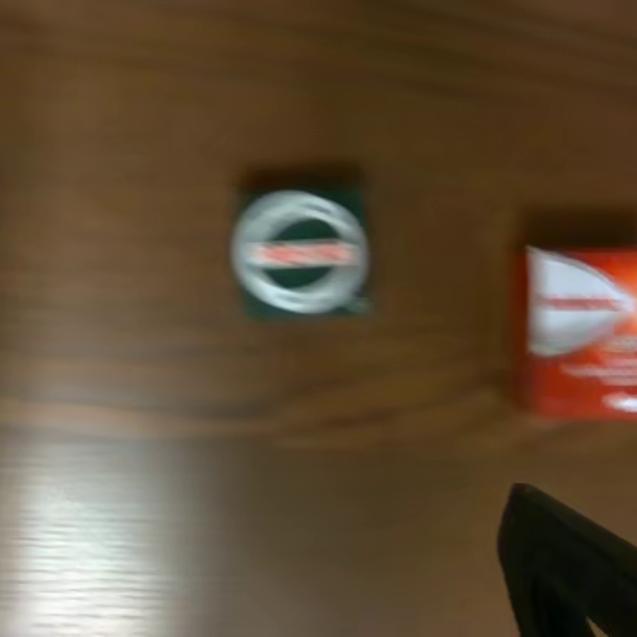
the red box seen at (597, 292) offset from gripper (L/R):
right 175 mm
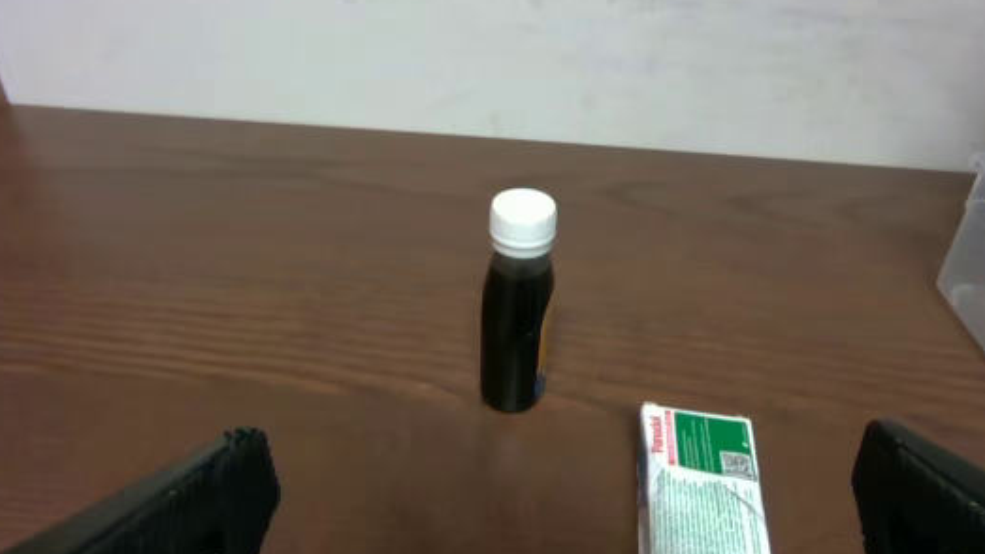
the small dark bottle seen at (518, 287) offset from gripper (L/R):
left 14 mm
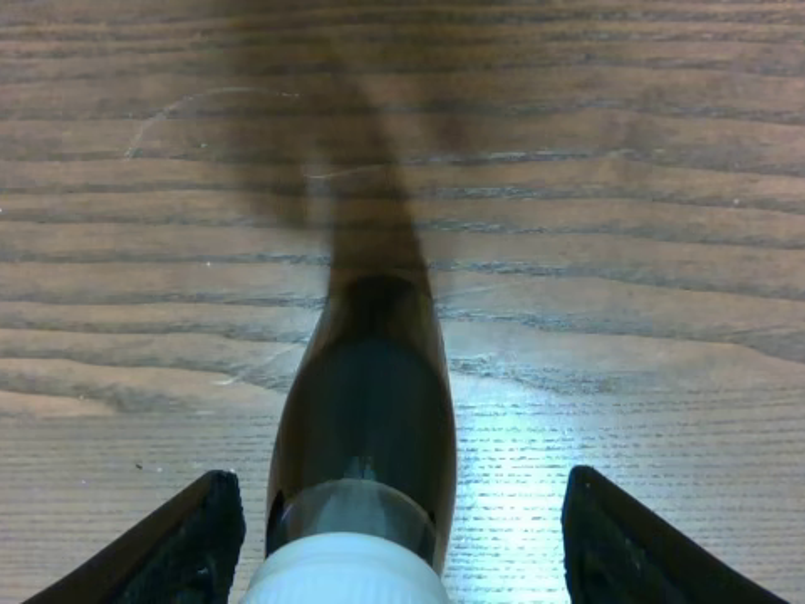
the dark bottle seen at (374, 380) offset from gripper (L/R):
left 2 mm
